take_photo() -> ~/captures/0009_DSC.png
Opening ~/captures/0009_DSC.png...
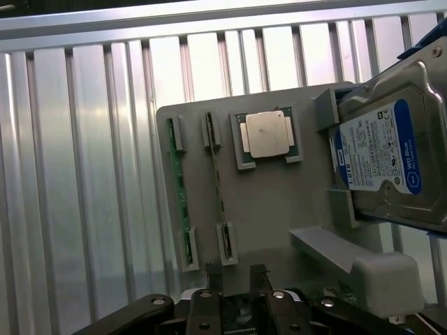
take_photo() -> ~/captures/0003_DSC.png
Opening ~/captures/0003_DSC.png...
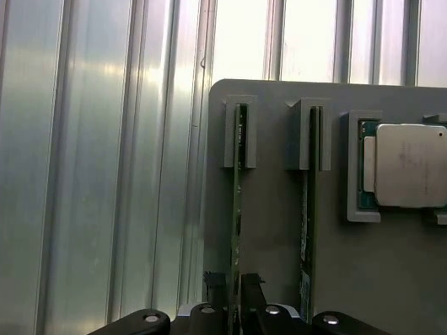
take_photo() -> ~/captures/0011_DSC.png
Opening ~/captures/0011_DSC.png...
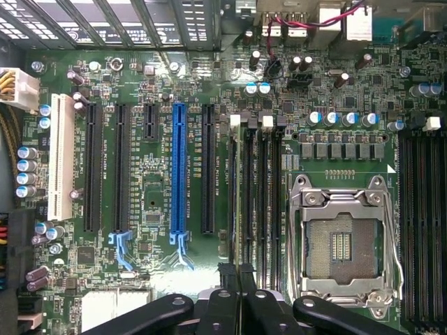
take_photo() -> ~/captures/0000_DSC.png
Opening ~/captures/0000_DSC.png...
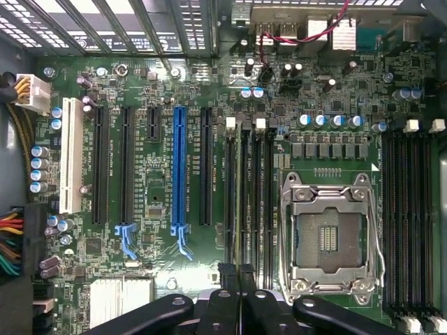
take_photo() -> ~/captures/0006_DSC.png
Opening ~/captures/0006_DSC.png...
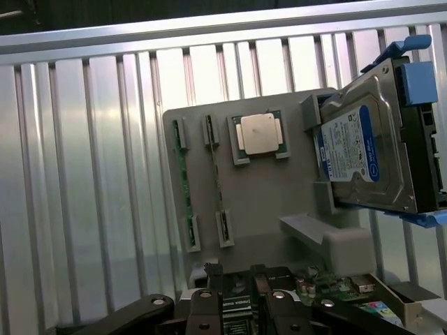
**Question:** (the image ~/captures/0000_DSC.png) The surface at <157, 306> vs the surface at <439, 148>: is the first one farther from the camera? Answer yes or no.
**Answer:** no

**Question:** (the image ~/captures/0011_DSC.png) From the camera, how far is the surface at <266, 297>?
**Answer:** Depth: 102 mm.

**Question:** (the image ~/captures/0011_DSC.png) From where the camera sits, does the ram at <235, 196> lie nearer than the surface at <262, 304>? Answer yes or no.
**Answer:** no

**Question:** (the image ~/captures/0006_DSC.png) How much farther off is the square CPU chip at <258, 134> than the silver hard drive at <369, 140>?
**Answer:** About 98 mm further away.

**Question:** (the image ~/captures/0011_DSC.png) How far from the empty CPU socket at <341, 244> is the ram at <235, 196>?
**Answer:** ~83 mm

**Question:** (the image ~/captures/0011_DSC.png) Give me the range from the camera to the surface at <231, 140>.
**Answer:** The surface at <231, 140> sits about 198 mm away.

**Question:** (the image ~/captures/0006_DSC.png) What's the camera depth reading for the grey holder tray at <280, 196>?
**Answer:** Looks like 316 mm.

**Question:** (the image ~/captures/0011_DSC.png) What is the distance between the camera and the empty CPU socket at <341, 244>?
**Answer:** Roughly 195 mm.

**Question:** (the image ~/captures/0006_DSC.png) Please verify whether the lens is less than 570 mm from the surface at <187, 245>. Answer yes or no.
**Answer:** yes

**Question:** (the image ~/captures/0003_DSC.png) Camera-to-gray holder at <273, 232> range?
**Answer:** It's roughly 182 mm from the lens.

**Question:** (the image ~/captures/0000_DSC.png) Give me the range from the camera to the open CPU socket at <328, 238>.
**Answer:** It's roughly 213 mm from the lens.

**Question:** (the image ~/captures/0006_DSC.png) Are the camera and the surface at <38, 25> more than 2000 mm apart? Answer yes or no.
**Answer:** no

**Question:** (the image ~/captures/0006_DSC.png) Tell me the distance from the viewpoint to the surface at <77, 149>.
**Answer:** Roughly 318 mm.

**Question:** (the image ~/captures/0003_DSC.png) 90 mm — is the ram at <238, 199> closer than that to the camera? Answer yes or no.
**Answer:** no

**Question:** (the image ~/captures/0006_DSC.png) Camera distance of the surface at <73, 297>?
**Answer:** 312 mm.

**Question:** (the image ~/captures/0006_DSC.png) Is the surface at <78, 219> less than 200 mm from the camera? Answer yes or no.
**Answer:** no

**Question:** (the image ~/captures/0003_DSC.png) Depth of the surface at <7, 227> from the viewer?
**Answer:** 184 mm.

